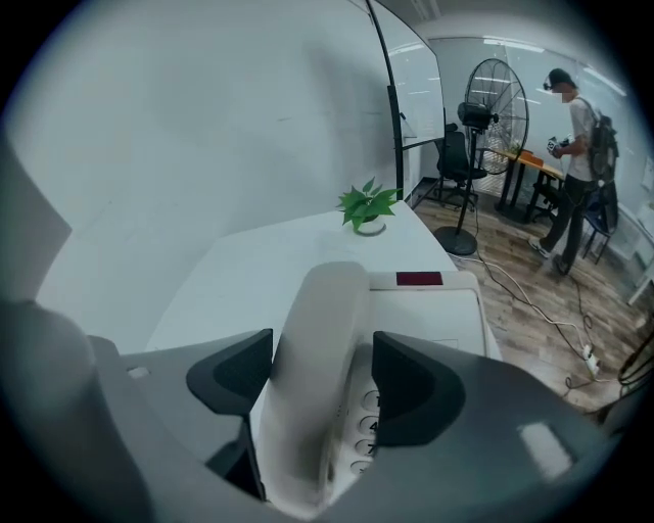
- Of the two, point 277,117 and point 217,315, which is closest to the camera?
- point 217,315
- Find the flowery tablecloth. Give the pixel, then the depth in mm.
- not found
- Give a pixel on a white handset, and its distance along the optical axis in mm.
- 319,358, 75 mm
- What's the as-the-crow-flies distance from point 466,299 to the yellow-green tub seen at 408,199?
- yellow-green tub not visible
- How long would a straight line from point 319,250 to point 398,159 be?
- around 739 mm
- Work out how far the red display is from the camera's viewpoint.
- around 118 mm
